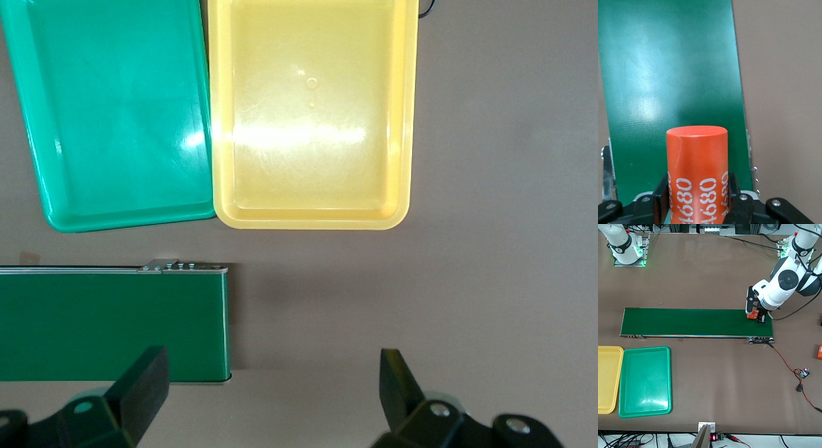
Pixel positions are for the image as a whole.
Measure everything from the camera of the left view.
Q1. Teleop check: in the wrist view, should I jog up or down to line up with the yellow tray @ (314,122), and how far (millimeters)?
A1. Up 163 millimetres.

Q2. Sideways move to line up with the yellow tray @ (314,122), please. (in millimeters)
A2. Right 32 millimetres.

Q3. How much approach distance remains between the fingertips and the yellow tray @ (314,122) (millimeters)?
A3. 356 millimetres.

